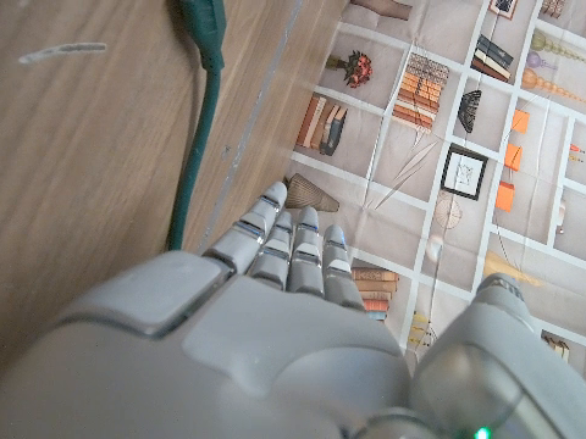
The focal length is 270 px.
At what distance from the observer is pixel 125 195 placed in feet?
0.618

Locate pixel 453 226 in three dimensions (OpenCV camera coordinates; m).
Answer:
(0.370, 0.014, 0.572)

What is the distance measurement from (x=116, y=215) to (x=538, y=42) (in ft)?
3.259

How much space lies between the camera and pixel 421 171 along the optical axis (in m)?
0.601

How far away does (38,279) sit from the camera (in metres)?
0.151

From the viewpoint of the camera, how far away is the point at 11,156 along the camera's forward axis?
127 mm

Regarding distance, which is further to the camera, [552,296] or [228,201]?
[552,296]

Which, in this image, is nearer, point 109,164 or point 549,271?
point 109,164

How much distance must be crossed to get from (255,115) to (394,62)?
1.617ft

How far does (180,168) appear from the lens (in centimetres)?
23.6

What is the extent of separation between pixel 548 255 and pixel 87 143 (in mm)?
807

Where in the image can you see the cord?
(199,134)

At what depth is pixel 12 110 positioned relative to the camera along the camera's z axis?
12.2 cm

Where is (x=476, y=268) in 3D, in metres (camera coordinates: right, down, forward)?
(0.415, 0.103, 0.551)

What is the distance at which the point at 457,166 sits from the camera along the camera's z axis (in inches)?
23.54

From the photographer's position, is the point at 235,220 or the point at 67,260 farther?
the point at 235,220

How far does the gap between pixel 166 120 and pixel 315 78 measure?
0.508 meters

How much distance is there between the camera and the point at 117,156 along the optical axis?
0.175 m
